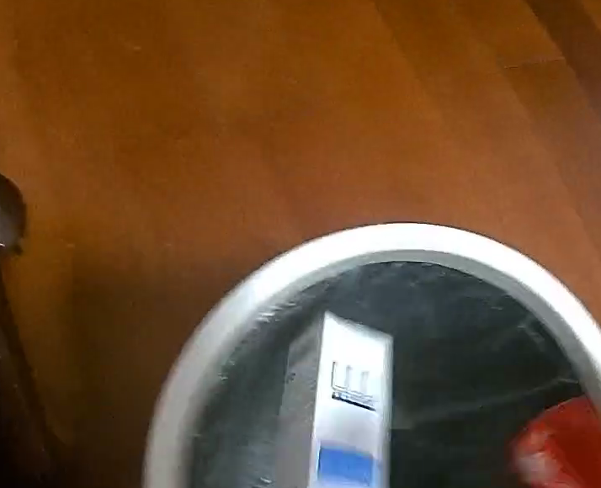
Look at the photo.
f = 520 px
What's the depth of pixel <179, 177> in this frame? No need to be exact.
Answer: 53 cm.
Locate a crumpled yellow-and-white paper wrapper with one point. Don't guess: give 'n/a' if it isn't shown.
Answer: n/a
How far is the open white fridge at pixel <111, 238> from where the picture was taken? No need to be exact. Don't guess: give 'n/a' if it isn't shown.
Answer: n/a
Tell me by how much pixel <537, 23> is farther from the camera than pixel <186, 334>. No need to be exact.
Answer: 18 cm.
What distance separates the wooden floor at pixel <321, 55> from the camera? No need to be exact. Don't guess: give 'n/a' if it isn't shown.
Answer: 59 cm.
Let me know whether the round white-rimmed bin at pixel <180, 393> is farther from the camera than 30 cm. Don't guess: give 'n/a' if it isn't shown.
Answer: Nope.
